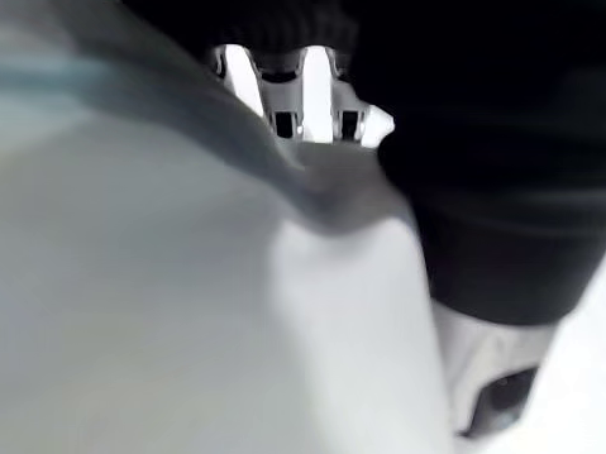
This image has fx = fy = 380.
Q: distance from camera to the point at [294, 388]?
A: 4.9 cm.
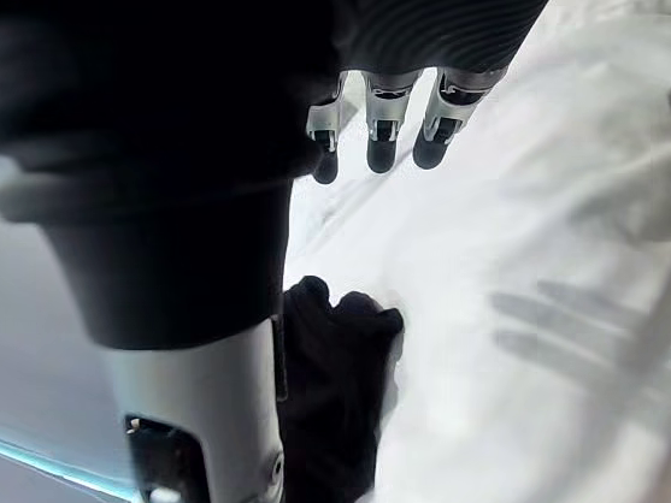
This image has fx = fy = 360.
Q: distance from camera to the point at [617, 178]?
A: 20.1 cm.
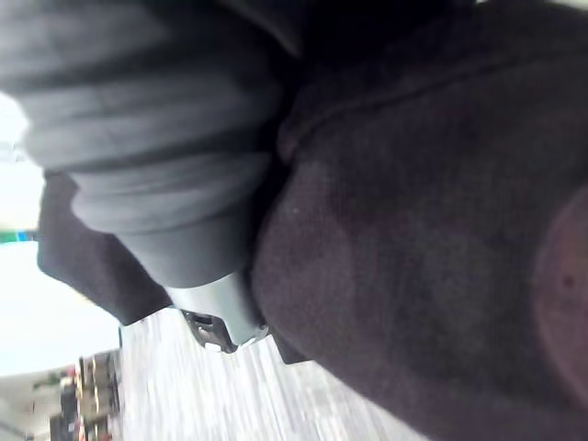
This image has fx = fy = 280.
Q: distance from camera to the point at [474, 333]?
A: 4.3 cm.
